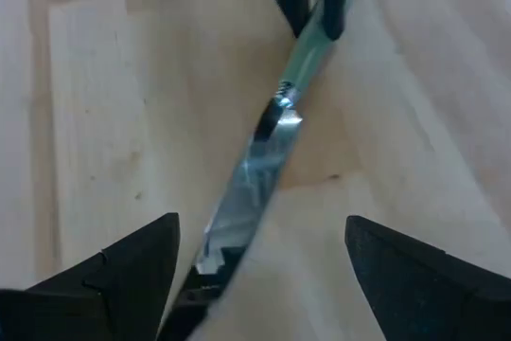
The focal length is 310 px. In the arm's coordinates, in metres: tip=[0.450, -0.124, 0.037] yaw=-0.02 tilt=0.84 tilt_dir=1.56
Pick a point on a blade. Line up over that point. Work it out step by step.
Blade: at (252, 180)
Spot straight below the gripper: (261, 240)
Gap right in the picture ≈ -0.003 m
Gap up in the picture ≈ 0.025 m
Picture right, in the arm's axes = (cos(yaw), sin(yaw)) = (cos(-0.02), sin(-0.02)) = (1.000, -0.020)
Picture up, in the arm's axes = (-sin(yaw), cos(yaw)) = (0.020, 1.000)
Move = gap right · picture right + gap up · picture up = -0.003 · (1.000, -0.020) + 0.025 · (0.020, 1.000) = (-0.003, 0.025) m
Goal = tip + move = (0.450, -0.124) + (-0.003, 0.025) = (0.447, -0.099) m
Distance to move = √((-0.003)² + 0.025²) = 0.025 m
Lined up already (within 0.02 m)? 0.025 ≥ 0.02, so no
